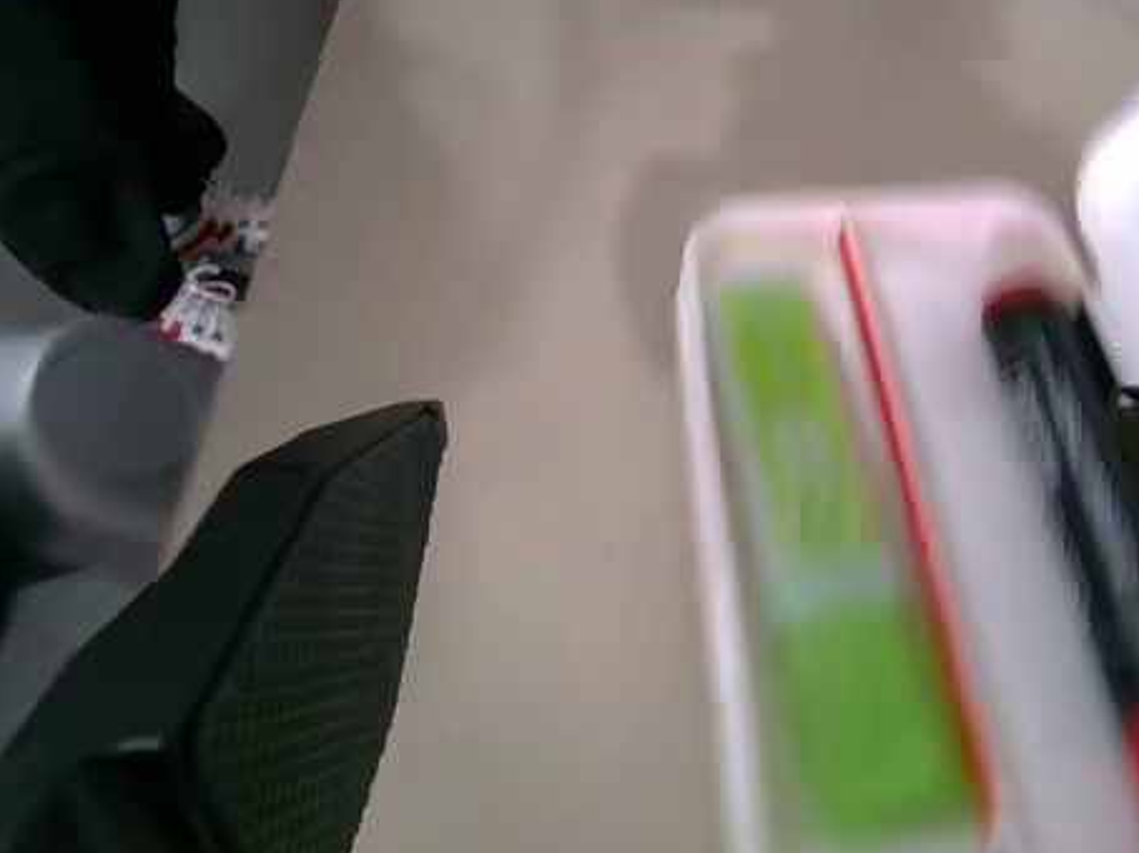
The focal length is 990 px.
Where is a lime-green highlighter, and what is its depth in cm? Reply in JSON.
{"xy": [856, 668], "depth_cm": 16.5}
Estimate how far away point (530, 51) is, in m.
0.285
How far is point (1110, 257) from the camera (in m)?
0.218
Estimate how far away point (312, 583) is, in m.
0.068
